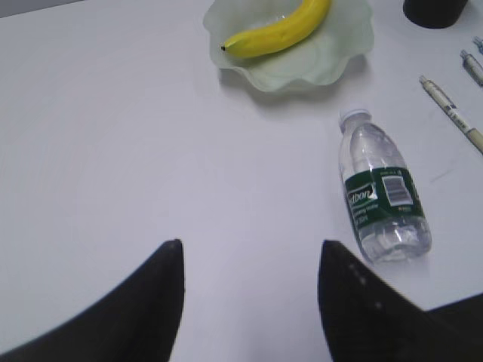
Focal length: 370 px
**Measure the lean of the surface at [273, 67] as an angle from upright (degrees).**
87 degrees

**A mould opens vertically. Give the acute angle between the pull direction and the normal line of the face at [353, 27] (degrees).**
59 degrees

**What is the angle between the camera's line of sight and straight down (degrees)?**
29 degrees

